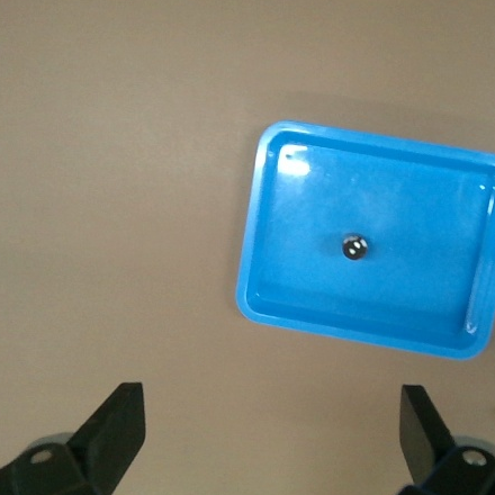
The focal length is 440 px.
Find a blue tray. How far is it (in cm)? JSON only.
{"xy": [429, 210], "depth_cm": 57.4}
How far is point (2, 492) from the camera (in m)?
0.099
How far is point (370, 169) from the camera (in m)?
0.571
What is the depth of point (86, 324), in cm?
62.4
